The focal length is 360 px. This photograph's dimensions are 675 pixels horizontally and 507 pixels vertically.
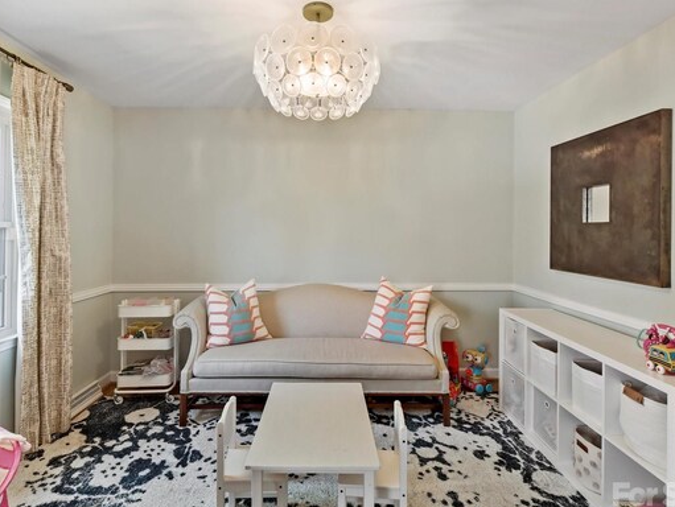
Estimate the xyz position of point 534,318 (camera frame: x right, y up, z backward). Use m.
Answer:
(1.33, -0.44, -2.50)

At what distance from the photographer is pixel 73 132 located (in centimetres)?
269

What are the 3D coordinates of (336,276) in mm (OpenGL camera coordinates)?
(-18, -207, -3345)

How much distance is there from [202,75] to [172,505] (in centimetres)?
263

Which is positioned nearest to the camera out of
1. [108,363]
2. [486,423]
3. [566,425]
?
[566,425]

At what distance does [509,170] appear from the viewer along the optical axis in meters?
3.37

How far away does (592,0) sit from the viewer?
5.76 ft

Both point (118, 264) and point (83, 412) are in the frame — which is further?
point (118, 264)

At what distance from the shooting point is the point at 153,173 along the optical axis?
3215 millimetres

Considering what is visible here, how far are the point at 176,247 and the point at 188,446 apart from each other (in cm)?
170

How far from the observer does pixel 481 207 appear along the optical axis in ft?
11.1

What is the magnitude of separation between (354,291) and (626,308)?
1870mm

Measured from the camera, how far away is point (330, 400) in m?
1.92

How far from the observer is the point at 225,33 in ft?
6.53

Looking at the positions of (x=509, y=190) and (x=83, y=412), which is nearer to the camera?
(x=83, y=412)

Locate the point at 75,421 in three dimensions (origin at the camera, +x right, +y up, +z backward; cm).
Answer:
(-183, -117, -251)

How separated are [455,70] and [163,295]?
303cm

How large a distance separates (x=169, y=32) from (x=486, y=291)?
3.17m

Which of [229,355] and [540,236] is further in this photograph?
[540,236]

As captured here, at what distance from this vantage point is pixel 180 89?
2770mm

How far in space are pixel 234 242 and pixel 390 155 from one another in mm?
1637

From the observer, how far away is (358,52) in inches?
63.5

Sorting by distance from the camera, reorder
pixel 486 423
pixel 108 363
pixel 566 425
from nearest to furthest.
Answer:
pixel 566 425, pixel 486 423, pixel 108 363
